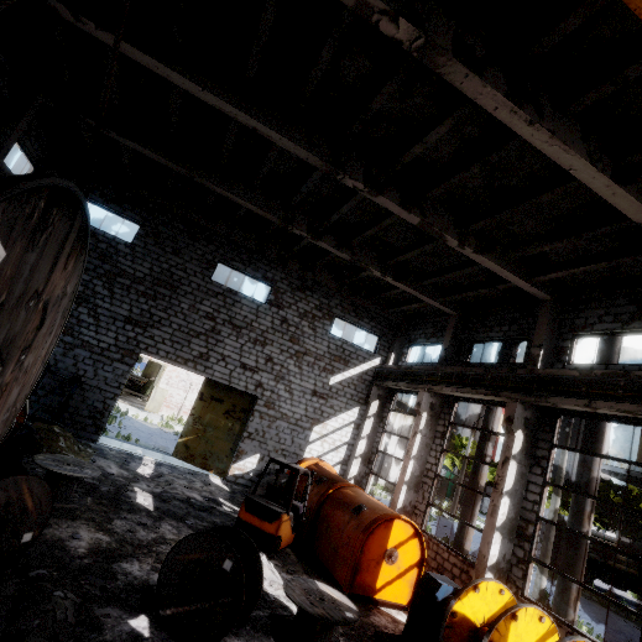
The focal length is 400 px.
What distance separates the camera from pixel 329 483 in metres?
14.1

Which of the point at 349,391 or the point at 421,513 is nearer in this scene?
the point at 421,513

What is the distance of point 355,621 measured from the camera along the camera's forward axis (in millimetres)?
7410

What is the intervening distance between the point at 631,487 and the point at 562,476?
1592 inches

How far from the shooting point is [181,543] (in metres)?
6.75

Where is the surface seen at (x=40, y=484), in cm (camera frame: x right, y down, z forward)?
(-452, 262, 645)

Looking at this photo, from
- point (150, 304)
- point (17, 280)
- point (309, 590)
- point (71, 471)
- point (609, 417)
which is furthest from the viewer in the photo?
point (150, 304)

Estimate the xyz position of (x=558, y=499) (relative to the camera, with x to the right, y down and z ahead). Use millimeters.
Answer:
(11736, 8780, 19766)

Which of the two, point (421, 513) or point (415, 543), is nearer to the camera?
point (415, 543)

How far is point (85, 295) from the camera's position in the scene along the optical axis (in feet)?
53.3

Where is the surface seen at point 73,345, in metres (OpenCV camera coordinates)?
(-9.93, 0.98, 15.93)

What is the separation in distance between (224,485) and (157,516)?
20.9 feet

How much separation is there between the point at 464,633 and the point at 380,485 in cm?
3400

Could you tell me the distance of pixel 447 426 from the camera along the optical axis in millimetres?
15889

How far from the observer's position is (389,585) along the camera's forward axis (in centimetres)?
1077

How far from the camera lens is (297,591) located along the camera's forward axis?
25.4 ft

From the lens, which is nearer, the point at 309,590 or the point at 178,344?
the point at 309,590

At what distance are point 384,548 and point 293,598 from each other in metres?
4.16

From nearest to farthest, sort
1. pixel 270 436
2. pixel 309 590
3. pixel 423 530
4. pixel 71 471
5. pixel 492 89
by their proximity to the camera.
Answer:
pixel 492 89, pixel 309 590, pixel 71 471, pixel 423 530, pixel 270 436

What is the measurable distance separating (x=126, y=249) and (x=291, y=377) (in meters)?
9.31

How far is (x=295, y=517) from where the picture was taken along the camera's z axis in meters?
12.6

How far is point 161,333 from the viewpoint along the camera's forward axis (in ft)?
56.4

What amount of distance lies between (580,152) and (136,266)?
1610cm
